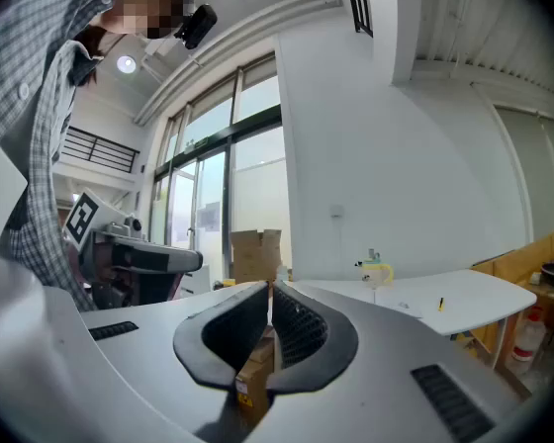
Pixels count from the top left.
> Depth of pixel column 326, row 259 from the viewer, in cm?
Approx. 110.0 centimeters
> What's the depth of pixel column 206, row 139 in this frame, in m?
Approx. 2.210 meters
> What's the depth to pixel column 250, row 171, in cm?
Approx. 187.5 centimeters
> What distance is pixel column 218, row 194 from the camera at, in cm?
Approx. 204.6 centimeters
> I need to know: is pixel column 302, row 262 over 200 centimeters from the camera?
No
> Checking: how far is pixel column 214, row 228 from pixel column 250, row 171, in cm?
Approx. 94.6 centimeters
